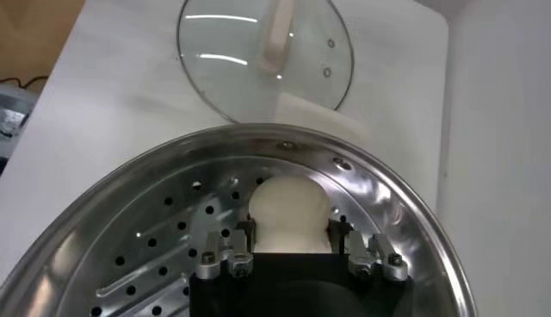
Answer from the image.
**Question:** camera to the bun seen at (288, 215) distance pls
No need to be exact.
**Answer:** 23cm

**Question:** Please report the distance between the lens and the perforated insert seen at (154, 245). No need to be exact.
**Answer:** 22cm

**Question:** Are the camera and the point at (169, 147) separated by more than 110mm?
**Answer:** Yes

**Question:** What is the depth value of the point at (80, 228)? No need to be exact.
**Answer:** 17cm

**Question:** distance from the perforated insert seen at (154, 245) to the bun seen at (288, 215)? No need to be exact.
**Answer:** 11cm

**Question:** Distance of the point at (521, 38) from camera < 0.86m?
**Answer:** Yes

